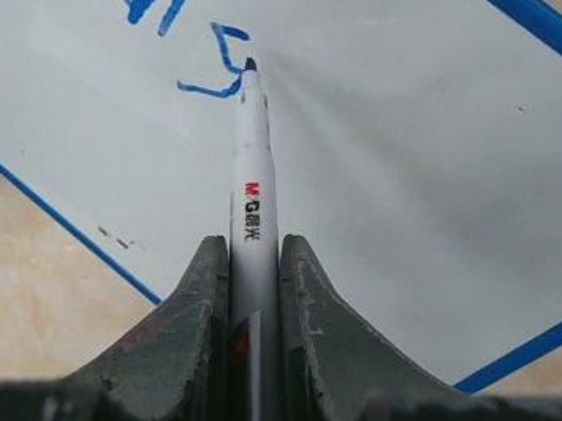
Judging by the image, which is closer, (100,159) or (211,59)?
(211,59)

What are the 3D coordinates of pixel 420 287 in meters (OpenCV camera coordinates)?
(0.043, 0.023, 0.214)

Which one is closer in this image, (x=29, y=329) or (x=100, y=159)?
(x=100, y=159)

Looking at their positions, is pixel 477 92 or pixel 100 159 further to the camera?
pixel 100 159

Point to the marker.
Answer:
[250,152]

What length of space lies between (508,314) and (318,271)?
0.104 m

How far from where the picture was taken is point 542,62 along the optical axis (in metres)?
0.149

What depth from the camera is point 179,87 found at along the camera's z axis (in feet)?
0.704

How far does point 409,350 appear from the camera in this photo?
23.7 cm

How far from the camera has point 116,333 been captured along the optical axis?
0.333 m

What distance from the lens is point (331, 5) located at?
6.58 inches

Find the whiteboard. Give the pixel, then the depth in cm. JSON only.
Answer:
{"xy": [464, 136], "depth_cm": 17.1}

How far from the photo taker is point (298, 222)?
22.5cm

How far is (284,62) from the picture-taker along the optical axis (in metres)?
0.186

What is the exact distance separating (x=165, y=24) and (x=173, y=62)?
1.3 cm

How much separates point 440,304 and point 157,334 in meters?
0.140

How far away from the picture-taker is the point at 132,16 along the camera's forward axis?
20.7 centimetres

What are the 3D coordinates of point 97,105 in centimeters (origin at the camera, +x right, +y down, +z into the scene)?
(-6.6, -3.8, 24.3)
